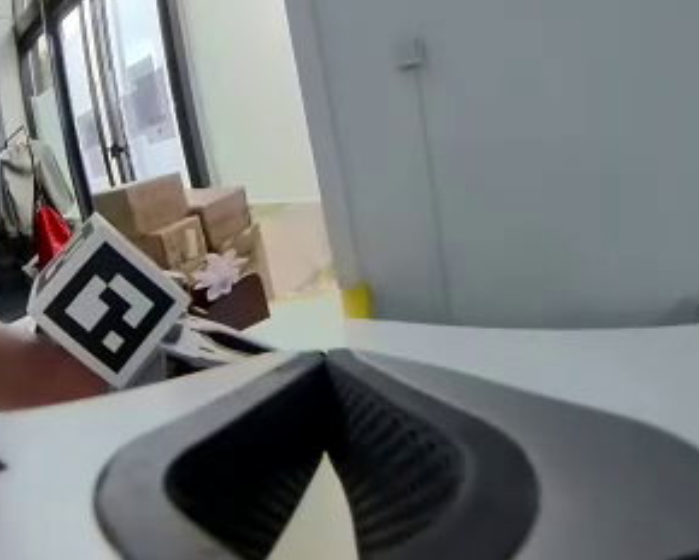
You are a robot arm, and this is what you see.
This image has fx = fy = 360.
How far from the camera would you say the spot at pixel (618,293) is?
92 cm.
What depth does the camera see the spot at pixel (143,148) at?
196 cm.
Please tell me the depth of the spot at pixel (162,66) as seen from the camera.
162 cm.
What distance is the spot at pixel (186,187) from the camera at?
188 cm.
